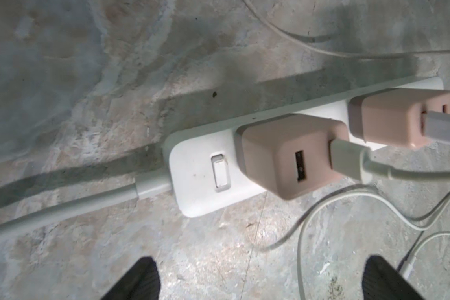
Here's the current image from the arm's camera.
Input: If the white power strip located at (210,184) were pushed sideways until it fit snugly against the plug located at (281,146), which way would it travel in the photo, right or left?
Output: right
Input: To crop this photo so the white power strip located at (210,184) is cut out but the plug located at (281,146) stays in, which side should be trimmed: left or right?
Output: left
